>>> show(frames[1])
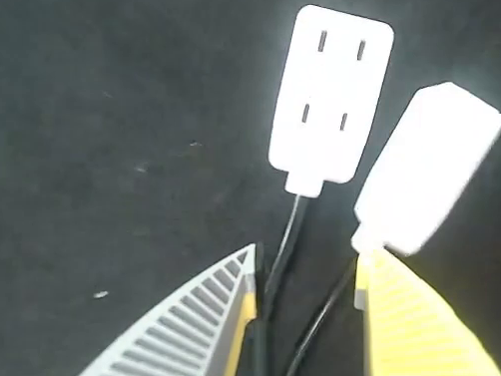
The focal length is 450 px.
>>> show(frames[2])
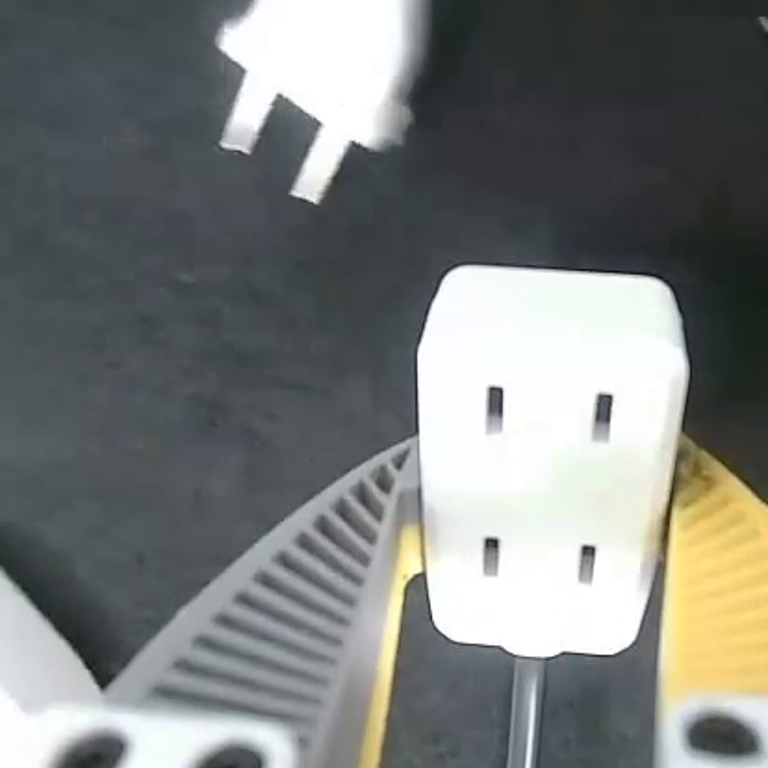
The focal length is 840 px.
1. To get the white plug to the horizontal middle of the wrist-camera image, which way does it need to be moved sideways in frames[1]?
Left.
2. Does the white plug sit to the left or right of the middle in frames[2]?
Right.
